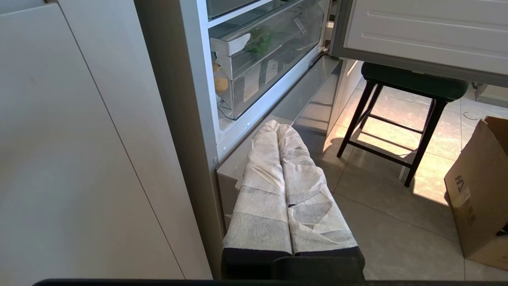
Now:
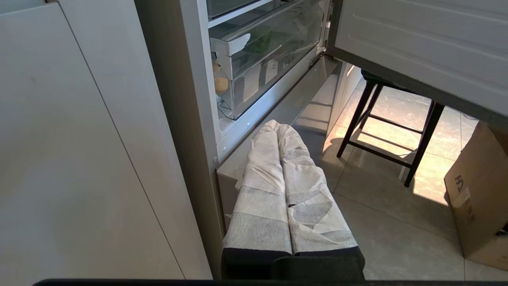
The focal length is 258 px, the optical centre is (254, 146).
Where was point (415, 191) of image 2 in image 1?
[415, 191]
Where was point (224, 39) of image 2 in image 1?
[223, 39]
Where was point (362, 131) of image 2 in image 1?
[362, 131]
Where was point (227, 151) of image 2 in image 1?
[227, 151]
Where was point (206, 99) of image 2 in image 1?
[206, 100]
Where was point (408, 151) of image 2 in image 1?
[409, 151]
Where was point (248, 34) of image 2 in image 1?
[248, 34]
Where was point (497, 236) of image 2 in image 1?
[497, 236]
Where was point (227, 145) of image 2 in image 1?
[227, 145]
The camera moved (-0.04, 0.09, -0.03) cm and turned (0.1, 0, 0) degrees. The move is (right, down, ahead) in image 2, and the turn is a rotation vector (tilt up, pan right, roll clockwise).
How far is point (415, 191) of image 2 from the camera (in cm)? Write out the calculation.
In image 1: (415, 191)
Lens distortion: small
With the camera's turn undone = (415, 191) rotated by (-0.1, 0, 0) degrees = (415, 191)
Shift in x = 415 − 415 = 0 px, too small to triangulate
Depth by eye ≈ 133.8 cm
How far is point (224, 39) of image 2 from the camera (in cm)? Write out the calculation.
In image 1: (223, 39)
Lens distortion: small
With the camera's turn undone = (223, 39) rotated by (-0.1, 0, 0) degrees = (223, 40)
Shift in x = 223 − 224 = -1 px, too small to triangulate
Depth by eye ≈ 36.5 cm
